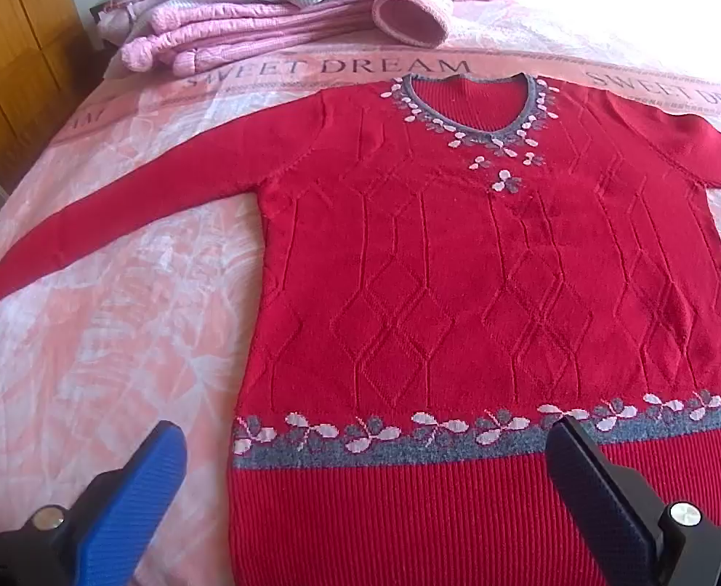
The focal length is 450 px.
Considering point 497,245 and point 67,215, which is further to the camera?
point 67,215

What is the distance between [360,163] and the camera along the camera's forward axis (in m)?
0.410

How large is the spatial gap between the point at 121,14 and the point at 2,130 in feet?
4.186

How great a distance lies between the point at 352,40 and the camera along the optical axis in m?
0.610

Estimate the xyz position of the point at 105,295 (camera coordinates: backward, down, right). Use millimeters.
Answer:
(-345, 2, -223)

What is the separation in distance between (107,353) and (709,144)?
0.673 m

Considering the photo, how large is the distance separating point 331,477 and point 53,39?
2232 mm

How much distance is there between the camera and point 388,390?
0.896ft

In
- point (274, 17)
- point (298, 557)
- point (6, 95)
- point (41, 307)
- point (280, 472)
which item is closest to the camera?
point (298, 557)

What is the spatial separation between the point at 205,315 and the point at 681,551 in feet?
1.056

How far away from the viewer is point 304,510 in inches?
9.12

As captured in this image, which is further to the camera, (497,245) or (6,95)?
(6,95)

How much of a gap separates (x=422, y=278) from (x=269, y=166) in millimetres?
200

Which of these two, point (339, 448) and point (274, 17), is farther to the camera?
point (274, 17)

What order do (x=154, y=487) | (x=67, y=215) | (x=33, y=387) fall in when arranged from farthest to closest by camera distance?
(x=67, y=215) → (x=33, y=387) → (x=154, y=487)

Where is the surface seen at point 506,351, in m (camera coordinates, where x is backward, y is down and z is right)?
(-0.283, 0.039, 0.096)

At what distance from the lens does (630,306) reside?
0.294m

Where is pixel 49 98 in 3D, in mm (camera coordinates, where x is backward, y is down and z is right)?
(-1497, -866, -1390)

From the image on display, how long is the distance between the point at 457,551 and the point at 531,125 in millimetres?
411

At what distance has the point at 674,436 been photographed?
0.746ft

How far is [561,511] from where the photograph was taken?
0.704 feet

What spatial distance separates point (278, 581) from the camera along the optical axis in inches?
8.25

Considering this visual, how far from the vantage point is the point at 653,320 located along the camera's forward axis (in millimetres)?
286
